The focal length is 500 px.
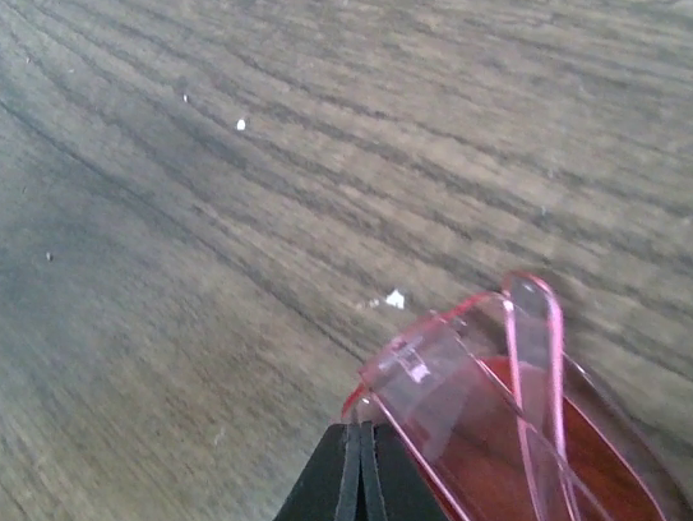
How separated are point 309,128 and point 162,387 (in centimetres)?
7.7

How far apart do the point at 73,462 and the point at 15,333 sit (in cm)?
4.6

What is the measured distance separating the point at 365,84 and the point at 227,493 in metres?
0.106

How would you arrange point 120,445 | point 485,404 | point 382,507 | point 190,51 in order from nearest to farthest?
point 382,507, point 485,404, point 120,445, point 190,51

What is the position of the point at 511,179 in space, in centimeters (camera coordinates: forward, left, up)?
(11.0, -3.7, 1.8)

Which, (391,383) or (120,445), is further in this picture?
(120,445)

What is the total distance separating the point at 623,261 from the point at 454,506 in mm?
58

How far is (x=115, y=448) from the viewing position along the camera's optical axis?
125mm

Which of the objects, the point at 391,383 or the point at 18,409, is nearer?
the point at 391,383

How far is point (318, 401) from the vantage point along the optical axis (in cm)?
11.1

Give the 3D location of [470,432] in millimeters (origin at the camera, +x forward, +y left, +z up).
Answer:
(95, -24, -33)

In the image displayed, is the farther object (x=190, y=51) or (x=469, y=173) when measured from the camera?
(x=190, y=51)

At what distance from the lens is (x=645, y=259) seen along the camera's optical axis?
9.7 centimetres

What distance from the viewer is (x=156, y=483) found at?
0.388 ft

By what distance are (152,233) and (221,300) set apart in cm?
3.2

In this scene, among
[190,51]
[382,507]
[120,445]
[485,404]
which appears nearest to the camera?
[382,507]

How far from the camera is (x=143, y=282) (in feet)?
0.450

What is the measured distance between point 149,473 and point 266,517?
0.033 meters

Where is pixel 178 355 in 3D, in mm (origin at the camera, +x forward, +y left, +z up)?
(127, 43, -24)

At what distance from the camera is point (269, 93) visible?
141 millimetres

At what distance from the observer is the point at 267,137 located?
137 mm

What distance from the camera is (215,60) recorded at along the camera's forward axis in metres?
0.152

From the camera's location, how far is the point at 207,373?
0.122 metres
